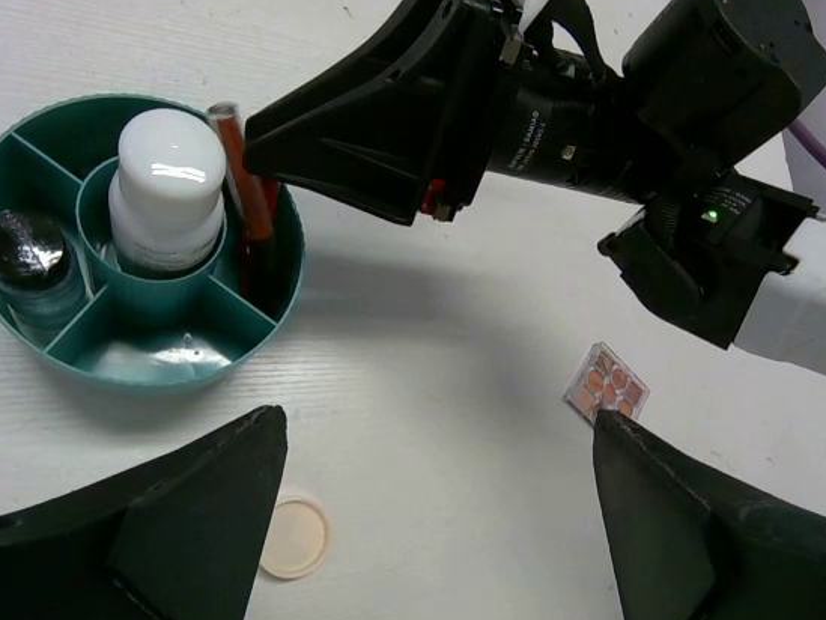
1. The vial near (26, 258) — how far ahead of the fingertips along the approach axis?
10.0 centimetres
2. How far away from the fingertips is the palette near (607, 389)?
40.5 centimetres
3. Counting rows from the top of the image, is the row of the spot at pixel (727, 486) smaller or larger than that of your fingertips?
Larger
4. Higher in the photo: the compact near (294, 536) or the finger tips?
The finger tips
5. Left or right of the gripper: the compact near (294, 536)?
Left
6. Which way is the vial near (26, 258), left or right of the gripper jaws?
Left
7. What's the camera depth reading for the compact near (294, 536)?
37.3 centimetres
